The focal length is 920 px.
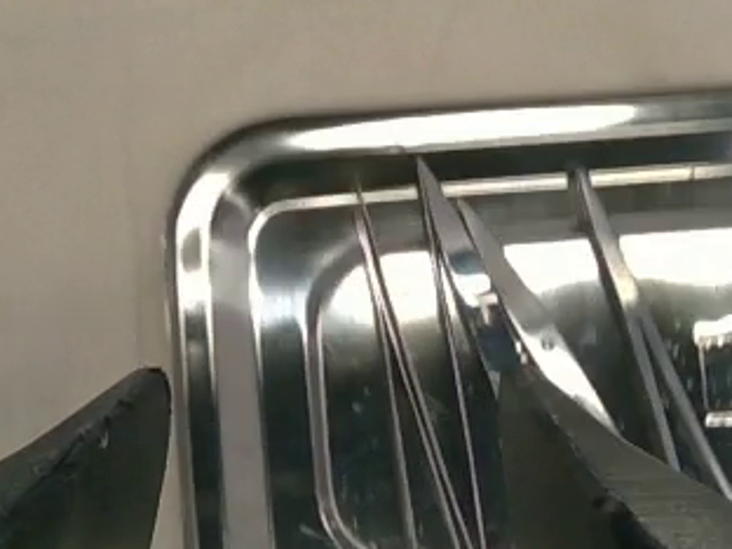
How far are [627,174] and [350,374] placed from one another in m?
0.098

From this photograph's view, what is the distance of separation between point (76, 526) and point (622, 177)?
0.656 ft

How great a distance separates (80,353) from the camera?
0.251m

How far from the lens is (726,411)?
0.853ft

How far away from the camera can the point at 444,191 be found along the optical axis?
25.8 cm

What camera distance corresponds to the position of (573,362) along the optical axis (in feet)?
0.845

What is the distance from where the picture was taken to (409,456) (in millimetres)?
255

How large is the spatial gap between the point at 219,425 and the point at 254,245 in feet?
0.163

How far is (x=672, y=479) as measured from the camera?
9.3cm

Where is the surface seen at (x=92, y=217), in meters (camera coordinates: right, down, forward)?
(-0.075, -0.016, 0.253)

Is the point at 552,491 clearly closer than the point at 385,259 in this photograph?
Yes

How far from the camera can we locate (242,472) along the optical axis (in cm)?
25.1

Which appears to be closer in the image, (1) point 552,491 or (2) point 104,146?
(1) point 552,491

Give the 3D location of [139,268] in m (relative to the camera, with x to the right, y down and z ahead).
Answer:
(-0.062, -0.002, 0.253)

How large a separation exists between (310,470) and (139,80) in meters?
0.118

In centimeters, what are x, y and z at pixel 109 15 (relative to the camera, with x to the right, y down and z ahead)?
(-7.3, -7.3, 25.7)

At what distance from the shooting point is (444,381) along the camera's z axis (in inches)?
10.07

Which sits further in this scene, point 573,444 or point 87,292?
point 87,292

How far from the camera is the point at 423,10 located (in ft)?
0.857

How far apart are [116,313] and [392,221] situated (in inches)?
3.15

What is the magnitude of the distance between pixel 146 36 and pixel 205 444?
11.5 cm
